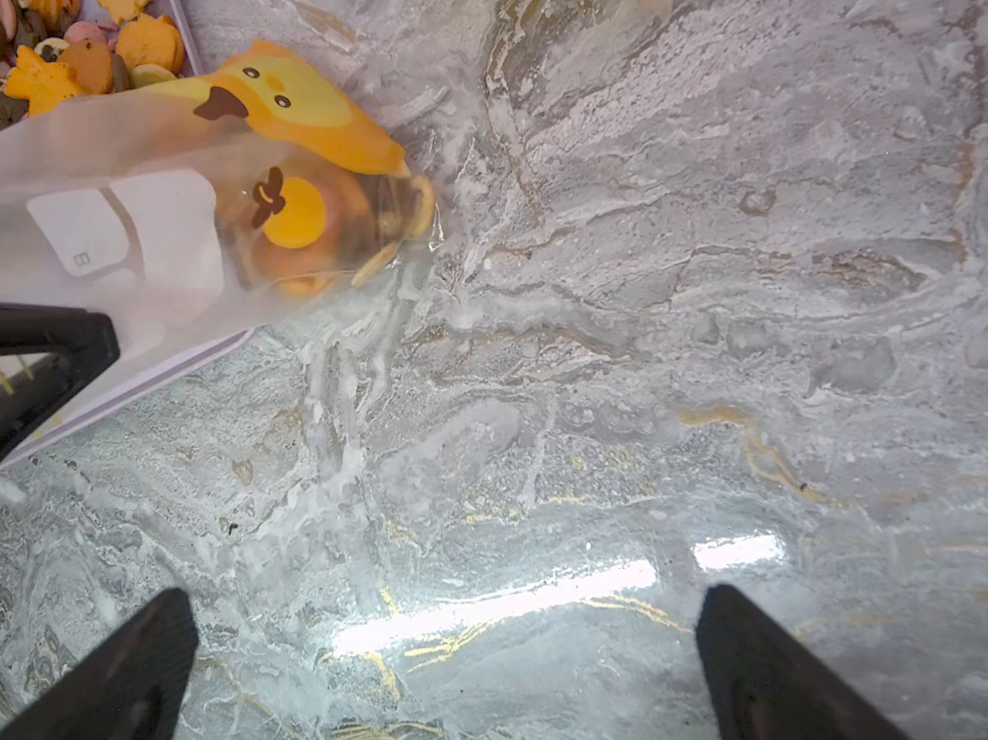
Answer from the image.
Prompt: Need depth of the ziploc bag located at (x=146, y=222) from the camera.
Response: Around 166 millimetres

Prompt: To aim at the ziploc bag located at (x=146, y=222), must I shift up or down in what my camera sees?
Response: Up

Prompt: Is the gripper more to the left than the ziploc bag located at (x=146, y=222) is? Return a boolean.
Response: False

